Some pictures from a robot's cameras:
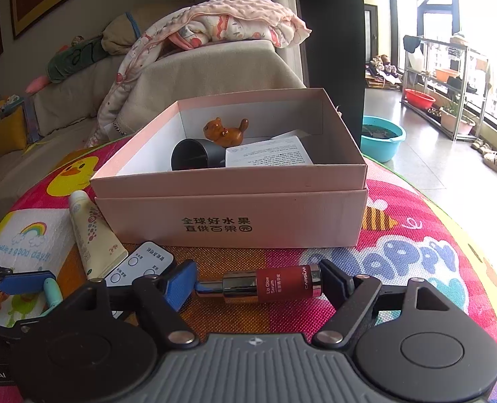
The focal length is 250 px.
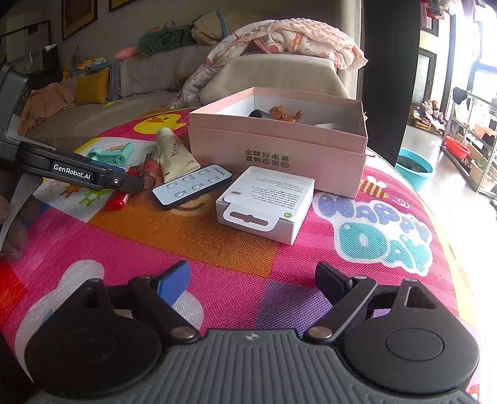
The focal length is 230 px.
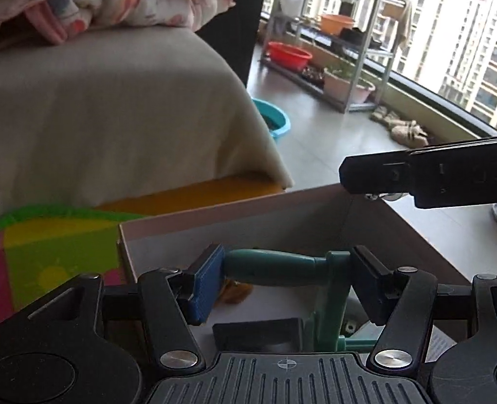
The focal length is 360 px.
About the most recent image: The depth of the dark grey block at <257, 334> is 20 cm.
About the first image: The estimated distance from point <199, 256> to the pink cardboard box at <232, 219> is 4 cm.
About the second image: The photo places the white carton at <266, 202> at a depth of 18 cm.
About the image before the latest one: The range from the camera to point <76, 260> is 16 cm.
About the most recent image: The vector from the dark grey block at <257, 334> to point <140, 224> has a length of 9 cm.
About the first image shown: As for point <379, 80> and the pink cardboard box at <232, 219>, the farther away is point <379, 80>.
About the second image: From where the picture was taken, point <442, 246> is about 19 cm away.
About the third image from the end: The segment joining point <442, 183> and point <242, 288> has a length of 137 cm.
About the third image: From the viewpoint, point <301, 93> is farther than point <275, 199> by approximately 190 cm.
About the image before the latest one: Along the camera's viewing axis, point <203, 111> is 26 cm out.
